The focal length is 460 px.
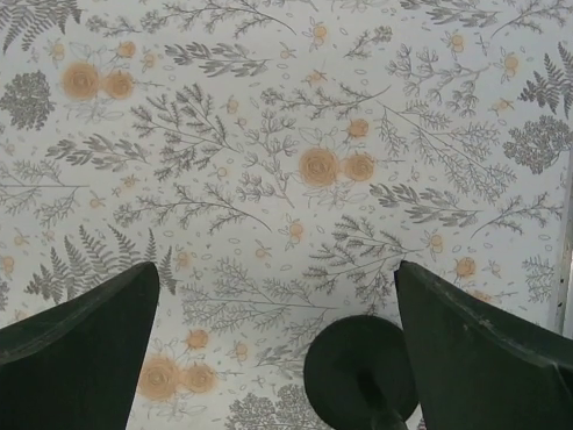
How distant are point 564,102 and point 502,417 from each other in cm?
46.8

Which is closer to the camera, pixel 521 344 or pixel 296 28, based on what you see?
pixel 521 344

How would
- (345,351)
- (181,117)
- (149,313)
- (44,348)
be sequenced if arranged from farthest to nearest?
(181,117)
(345,351)
(149,313)
(44,348)

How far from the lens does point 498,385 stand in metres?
0.081

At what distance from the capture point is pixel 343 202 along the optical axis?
1.495ft

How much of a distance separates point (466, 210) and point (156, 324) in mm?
329

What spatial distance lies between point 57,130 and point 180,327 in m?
0.239

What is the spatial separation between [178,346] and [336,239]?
0.625ft

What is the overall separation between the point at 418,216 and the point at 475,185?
64 millimetres

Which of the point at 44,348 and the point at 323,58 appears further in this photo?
the point at 323,58

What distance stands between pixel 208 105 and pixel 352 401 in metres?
0.323

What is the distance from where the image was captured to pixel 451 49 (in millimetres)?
459

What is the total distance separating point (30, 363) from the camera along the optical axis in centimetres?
7.4

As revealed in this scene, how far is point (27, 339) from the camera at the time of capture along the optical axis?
0.270ft

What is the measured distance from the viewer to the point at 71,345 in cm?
8.8

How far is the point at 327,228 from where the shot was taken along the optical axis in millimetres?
455

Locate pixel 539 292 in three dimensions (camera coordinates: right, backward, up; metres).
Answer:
(0.248, -0.447, -0.076)

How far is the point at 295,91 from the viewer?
46.2 centimetres

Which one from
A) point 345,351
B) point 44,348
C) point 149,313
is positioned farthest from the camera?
point 345,351

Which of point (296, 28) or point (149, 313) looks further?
point (296, 28)

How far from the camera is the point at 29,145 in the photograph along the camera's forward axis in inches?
18.39

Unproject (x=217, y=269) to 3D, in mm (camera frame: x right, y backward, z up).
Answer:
(-69, -457, -54)

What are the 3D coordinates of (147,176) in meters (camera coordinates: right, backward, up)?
(-0.142, -0.462, 0.040)
